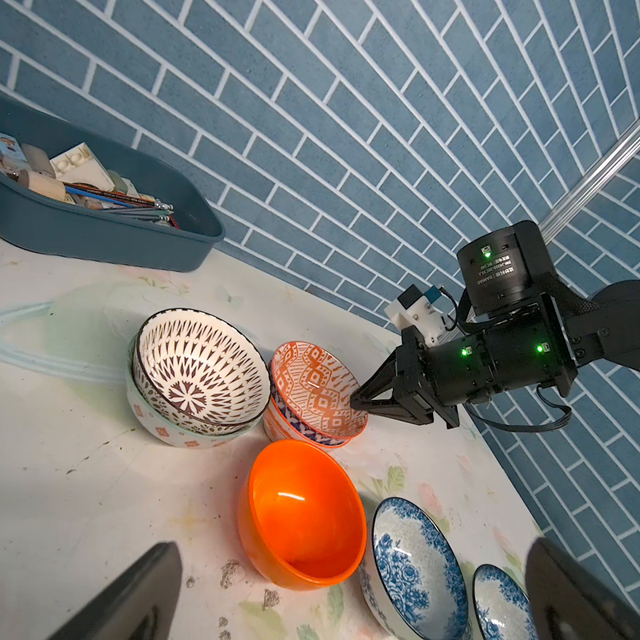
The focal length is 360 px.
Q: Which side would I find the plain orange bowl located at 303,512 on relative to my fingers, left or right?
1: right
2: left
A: 2
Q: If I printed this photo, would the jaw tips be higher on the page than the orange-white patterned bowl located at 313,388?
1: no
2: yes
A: 1
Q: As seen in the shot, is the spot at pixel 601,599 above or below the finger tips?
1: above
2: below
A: 2
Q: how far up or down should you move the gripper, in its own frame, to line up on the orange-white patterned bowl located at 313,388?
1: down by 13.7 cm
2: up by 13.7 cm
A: 1
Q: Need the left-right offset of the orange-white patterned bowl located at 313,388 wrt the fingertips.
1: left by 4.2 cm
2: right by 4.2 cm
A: 1
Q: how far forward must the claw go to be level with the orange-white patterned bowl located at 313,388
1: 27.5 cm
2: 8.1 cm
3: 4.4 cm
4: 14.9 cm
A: 1
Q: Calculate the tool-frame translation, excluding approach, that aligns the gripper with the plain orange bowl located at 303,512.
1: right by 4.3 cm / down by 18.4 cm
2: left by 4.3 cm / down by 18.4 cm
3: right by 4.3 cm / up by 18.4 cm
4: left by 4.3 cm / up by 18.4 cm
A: 2
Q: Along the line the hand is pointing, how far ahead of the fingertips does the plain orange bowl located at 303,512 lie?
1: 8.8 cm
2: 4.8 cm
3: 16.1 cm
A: 3
